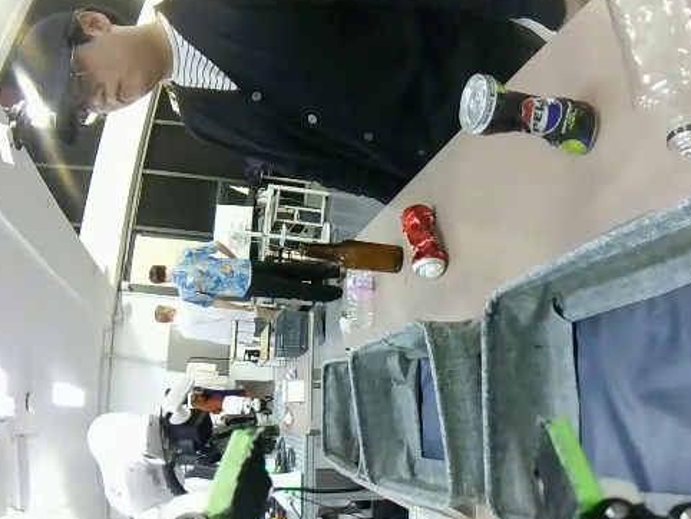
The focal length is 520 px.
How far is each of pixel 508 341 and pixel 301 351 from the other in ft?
7.12

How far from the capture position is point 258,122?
33.96 inches

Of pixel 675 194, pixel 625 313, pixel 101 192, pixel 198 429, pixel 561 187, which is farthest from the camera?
pixel 101 192

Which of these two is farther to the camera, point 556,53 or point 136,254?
point 136,254

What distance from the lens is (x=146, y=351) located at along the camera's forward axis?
17.755ft

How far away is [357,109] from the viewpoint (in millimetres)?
828

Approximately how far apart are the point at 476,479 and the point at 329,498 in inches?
78.21

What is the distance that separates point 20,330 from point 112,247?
232.1 centimetres

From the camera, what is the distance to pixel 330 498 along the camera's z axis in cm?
227.1

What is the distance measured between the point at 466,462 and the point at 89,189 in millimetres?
5599

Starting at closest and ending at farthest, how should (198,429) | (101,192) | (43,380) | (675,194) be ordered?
1. (675,194)
2. (198,429)
3. (43,380)
4. (101,192)

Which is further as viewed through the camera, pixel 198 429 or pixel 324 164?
pixel 324 164

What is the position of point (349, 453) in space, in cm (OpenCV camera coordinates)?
(0.3, 42.2, 107.0)

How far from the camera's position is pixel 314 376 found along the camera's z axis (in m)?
2.37

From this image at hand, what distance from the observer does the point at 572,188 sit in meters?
0.49

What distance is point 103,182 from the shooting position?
5.26 metres

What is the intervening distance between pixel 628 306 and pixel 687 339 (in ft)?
0.24

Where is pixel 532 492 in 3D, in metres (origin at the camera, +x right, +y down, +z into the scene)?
(0.173, 0.219, 0.427)

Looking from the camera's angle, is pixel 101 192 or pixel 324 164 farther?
pixel 101 192

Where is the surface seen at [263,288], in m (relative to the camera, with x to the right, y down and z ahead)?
(-0.818, 0.285, 5.055)

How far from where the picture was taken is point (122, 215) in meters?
5.28

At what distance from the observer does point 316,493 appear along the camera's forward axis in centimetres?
221.4

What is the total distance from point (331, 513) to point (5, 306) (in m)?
2.34
